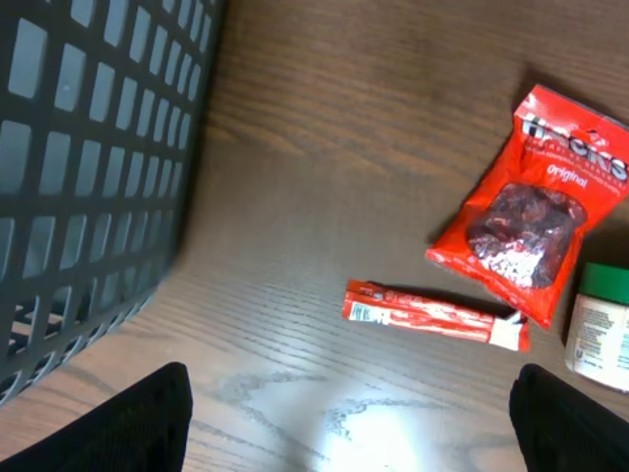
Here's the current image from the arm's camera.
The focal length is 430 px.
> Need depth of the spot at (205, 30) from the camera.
The camera is 0.31m from the spot at (205, 30).
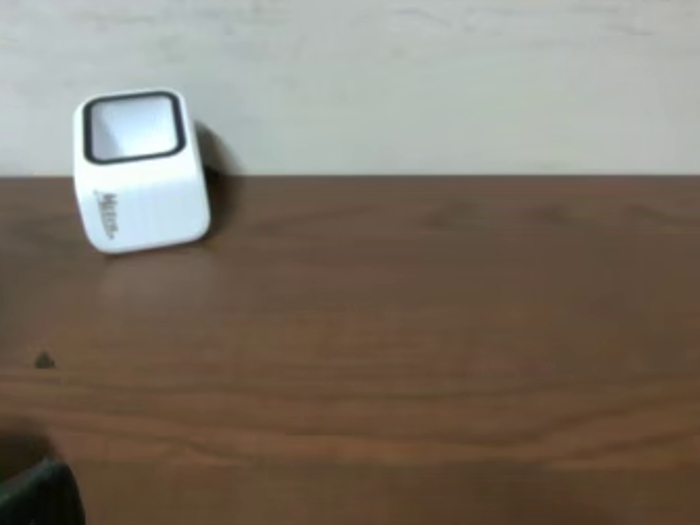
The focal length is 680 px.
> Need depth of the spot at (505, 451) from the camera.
The camera is 0.32m from the spot at (505, 451).
